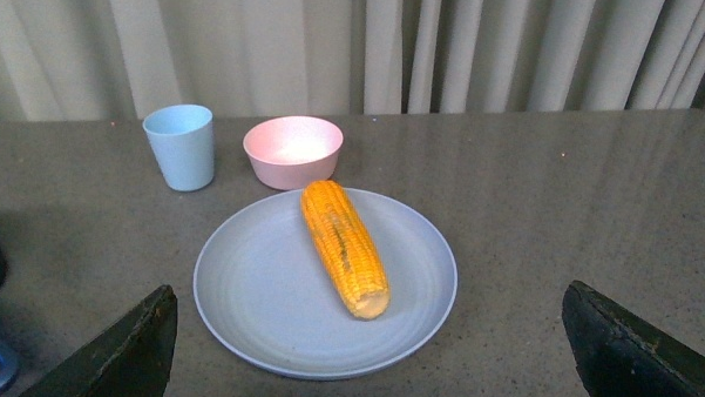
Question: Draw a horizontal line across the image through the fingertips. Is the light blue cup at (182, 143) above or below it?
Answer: above

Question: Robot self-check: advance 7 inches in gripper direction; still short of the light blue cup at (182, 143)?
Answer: yes

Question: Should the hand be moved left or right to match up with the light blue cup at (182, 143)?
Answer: left

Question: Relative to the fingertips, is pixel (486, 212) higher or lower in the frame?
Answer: higher

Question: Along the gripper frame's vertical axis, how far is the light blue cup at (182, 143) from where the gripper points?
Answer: 5.4 inches down

